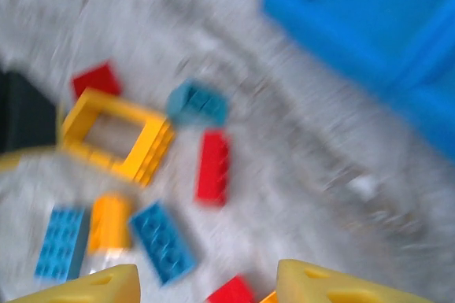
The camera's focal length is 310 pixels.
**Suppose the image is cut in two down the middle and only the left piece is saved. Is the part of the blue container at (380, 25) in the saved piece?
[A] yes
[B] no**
B

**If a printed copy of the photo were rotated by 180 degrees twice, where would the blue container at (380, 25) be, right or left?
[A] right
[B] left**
A

